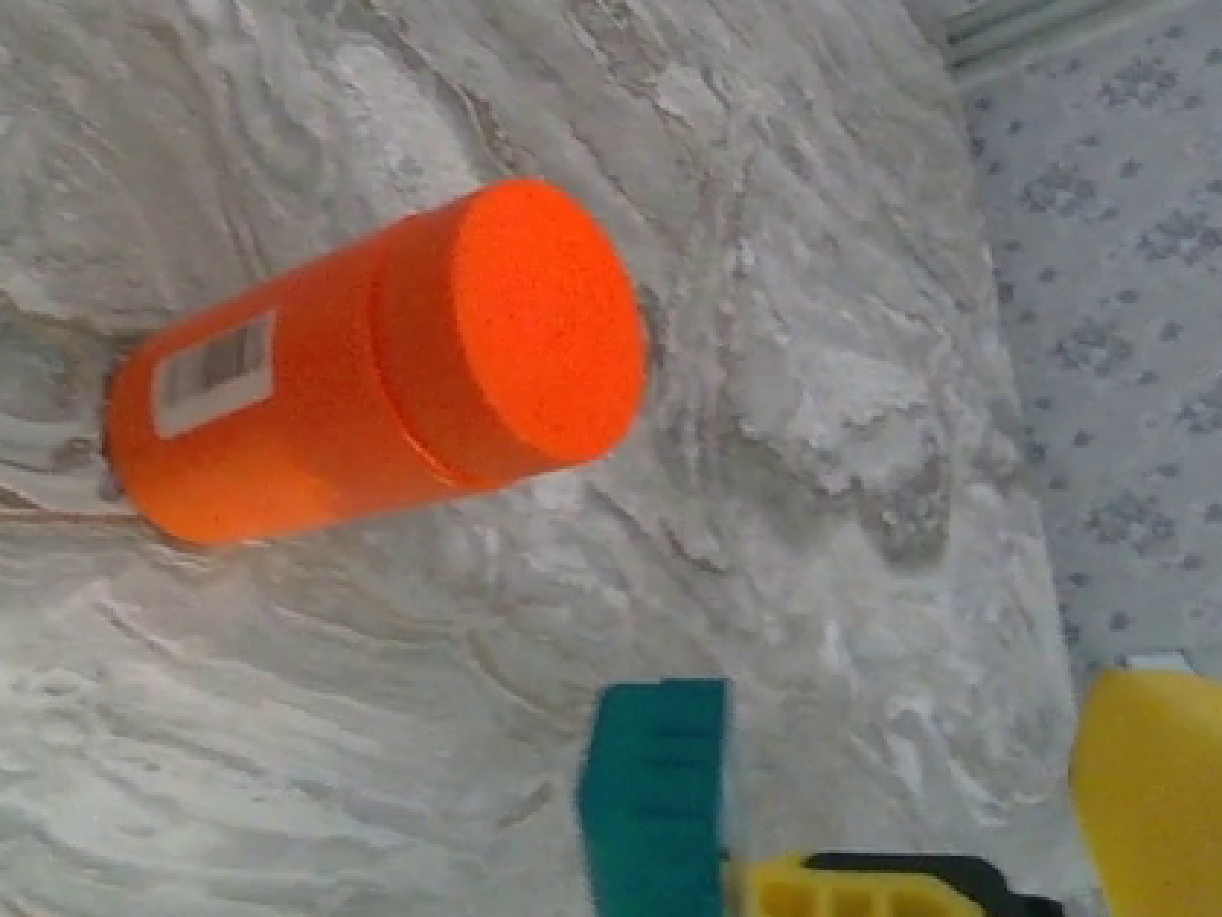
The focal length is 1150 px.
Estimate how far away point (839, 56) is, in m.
0.635
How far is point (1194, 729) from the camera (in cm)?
8.3
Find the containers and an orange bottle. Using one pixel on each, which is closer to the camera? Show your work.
Containers: at (664, 842), depth ≈ 16.8 cm
Orange bottle: at (370, 365), depth ≈ 19.2 cm
Comparison: 16.8 < 19.2
Closer: containers
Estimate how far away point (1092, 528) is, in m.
0.711
